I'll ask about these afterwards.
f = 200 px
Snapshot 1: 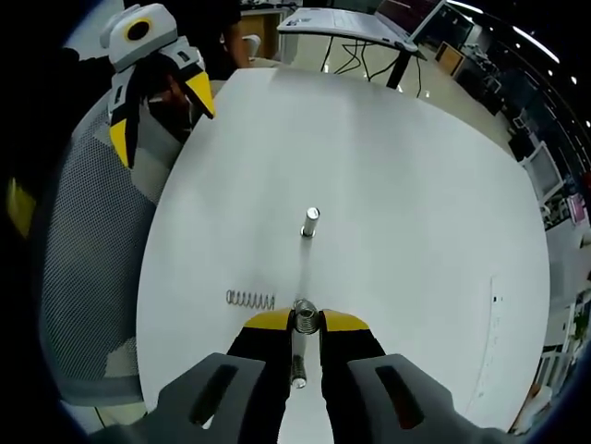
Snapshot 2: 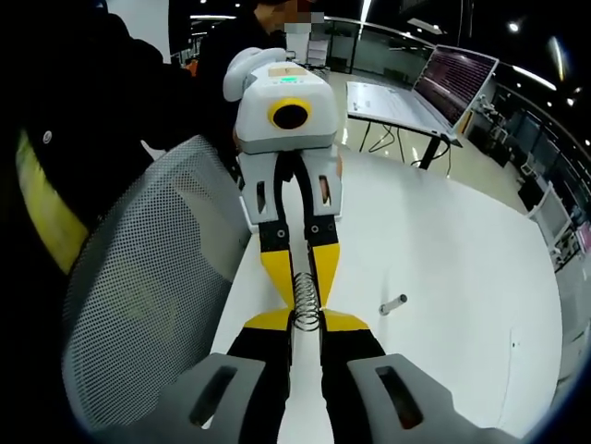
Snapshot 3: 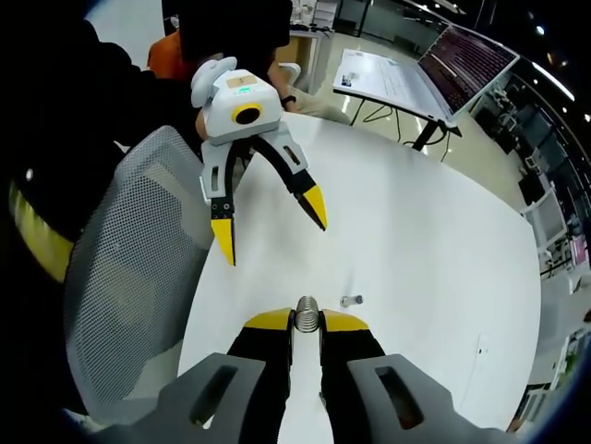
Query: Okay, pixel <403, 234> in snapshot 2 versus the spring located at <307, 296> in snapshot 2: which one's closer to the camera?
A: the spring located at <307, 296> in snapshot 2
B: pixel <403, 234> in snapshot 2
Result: A
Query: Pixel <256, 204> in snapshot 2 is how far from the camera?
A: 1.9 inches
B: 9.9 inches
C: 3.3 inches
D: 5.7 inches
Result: D
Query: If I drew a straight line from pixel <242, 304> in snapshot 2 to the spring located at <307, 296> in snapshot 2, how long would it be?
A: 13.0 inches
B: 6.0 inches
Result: B
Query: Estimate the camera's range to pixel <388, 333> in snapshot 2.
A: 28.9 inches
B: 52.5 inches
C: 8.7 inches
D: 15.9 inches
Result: C
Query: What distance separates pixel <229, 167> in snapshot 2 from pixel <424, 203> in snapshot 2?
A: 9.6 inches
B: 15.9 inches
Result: B
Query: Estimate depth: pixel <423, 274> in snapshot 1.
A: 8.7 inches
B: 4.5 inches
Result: A
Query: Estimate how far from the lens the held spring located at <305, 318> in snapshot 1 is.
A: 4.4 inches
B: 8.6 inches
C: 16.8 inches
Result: A
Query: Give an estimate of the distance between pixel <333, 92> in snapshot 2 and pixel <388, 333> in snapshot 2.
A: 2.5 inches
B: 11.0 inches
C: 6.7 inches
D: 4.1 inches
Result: B
